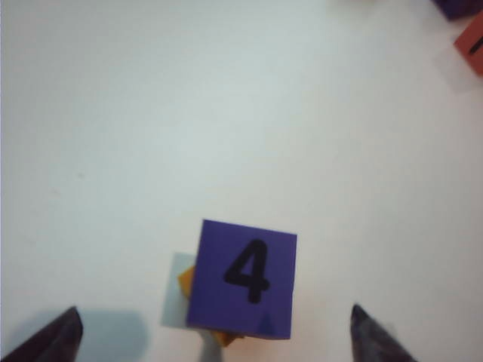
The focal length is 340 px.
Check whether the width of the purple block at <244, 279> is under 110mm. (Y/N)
Y

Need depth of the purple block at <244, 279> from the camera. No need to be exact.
It's about 0.17m away.

